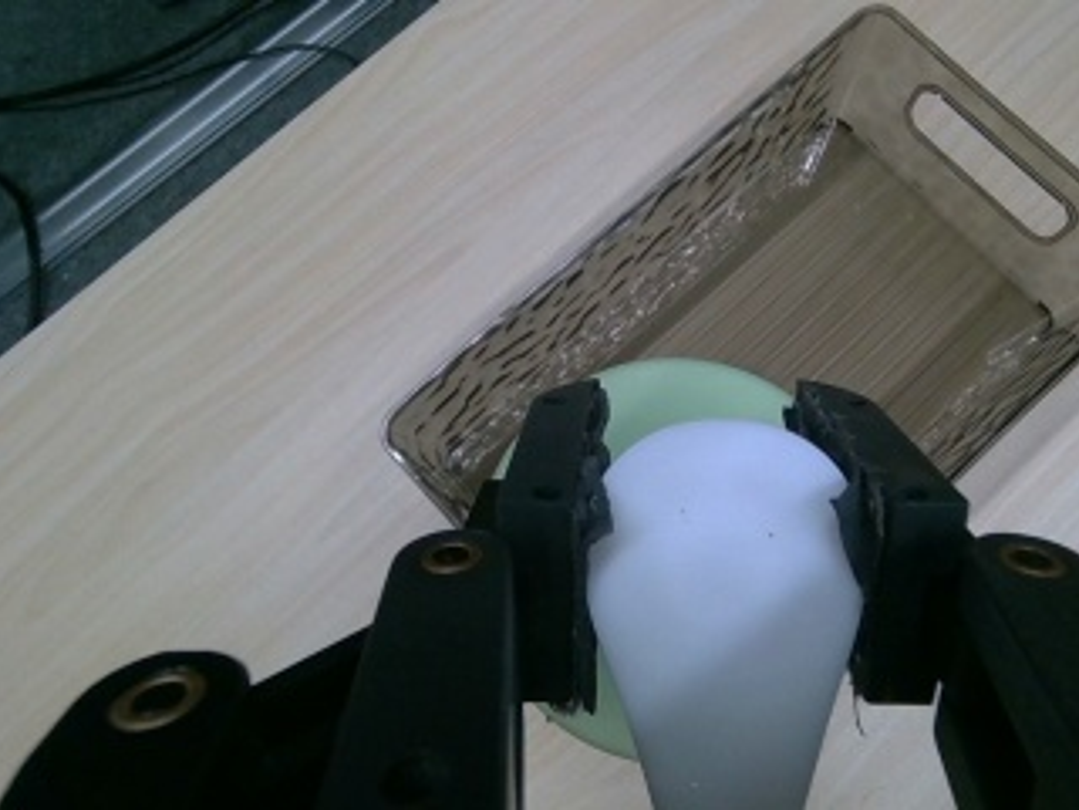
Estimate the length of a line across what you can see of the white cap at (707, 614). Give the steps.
Actual span ~ 3.1 cm
Opposite edges: (591, 614), (858, 614)
Span in pixels = 858 - 591 = 267 px
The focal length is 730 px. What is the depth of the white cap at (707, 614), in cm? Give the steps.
Distance = focal length * actual span / span in pixels = 730 * 3.1 / 267 = 8.5 cm
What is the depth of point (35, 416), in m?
0.35
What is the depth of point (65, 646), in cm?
33.1
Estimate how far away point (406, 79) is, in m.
0.39
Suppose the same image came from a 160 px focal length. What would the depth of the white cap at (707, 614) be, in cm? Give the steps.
Distance = focal length * actual span / span in pixels = 160 * 3.1 / 267 = 1.9 cm
